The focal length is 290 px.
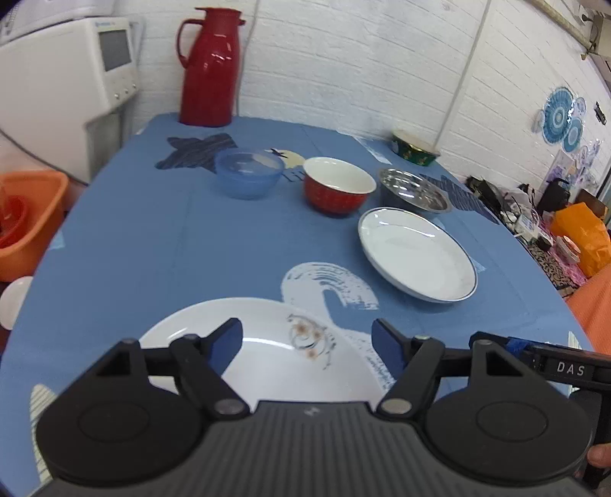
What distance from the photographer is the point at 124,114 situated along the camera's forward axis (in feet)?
1.931

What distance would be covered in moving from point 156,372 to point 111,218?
0.295m

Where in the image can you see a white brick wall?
(344,57)

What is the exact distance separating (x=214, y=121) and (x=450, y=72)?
0.749 meters

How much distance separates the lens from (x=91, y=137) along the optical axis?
17.33 inches

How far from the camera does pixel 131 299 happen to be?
8.65 inches

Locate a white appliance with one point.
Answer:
[57,77]

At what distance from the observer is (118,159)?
394mm

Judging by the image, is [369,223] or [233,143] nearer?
[369,223]

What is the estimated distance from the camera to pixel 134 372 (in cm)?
6.8

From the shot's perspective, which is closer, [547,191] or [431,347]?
[431,347]

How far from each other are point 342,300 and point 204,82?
1.866 ft

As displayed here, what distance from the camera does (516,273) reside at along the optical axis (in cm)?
44.5

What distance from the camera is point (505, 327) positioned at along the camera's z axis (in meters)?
0.323

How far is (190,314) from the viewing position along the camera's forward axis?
193 millimetres

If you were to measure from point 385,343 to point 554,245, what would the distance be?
1257 mm

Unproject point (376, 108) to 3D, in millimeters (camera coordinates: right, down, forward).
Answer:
(188, -443, 774)

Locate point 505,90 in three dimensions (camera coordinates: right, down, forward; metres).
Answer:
(0.730, -0.628, 0.767)

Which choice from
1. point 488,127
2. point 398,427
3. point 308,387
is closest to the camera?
point 398,427
